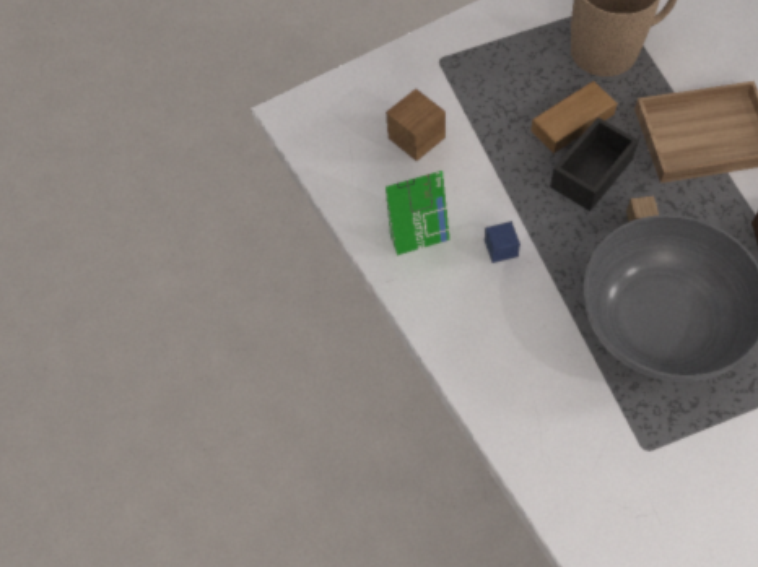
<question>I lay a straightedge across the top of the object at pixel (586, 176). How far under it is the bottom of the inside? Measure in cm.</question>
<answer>3.1</answer>
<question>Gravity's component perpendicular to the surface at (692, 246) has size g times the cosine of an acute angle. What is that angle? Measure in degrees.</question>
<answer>57</answer>
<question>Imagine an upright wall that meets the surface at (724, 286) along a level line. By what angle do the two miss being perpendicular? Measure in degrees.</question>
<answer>45</answer>
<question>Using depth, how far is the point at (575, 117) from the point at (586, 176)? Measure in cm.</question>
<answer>7.2</answer>
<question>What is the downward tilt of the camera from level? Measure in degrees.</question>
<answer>61</answer>
